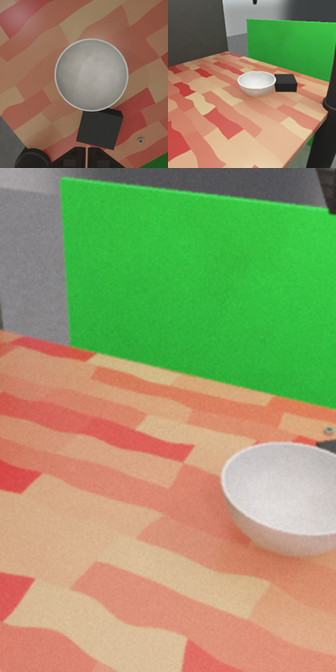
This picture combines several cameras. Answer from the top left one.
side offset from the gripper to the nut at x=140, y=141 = 13 cm right.
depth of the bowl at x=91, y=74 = 40 cm.
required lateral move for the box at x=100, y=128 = Right.
